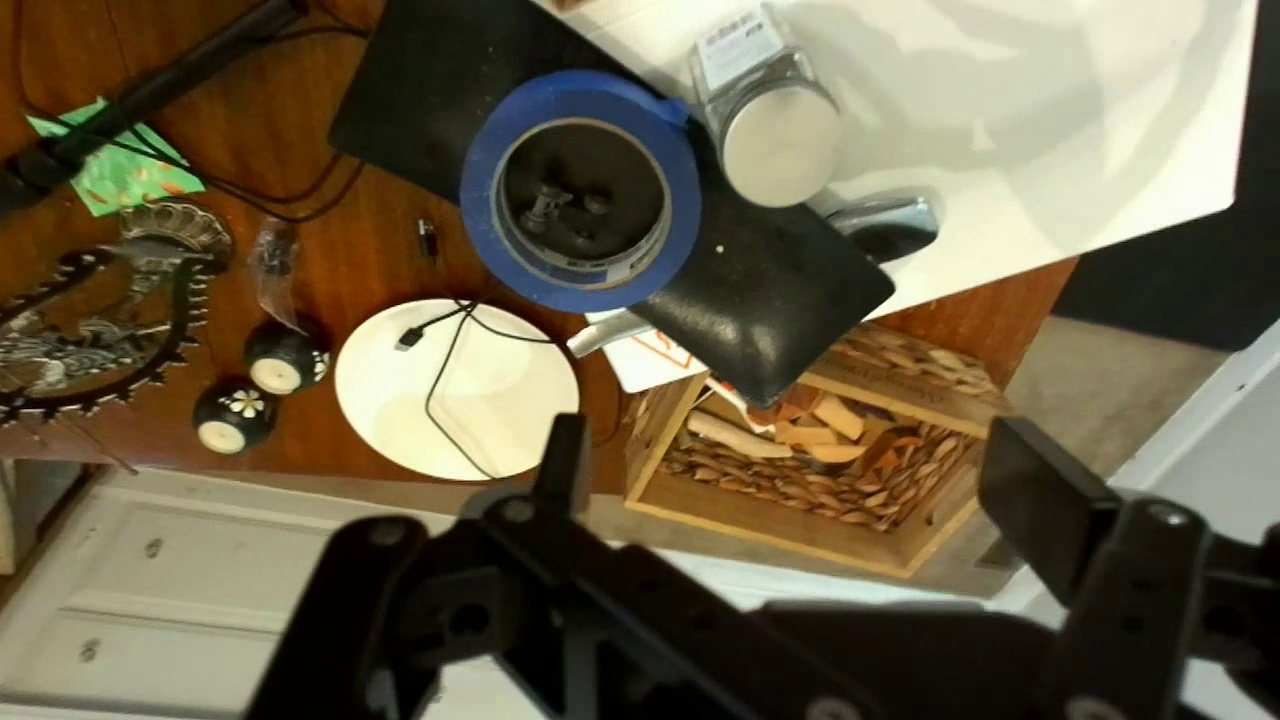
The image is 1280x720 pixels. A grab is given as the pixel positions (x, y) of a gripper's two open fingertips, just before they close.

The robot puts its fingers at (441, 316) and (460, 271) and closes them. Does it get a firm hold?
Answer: No

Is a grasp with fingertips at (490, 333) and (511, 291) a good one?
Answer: Yes

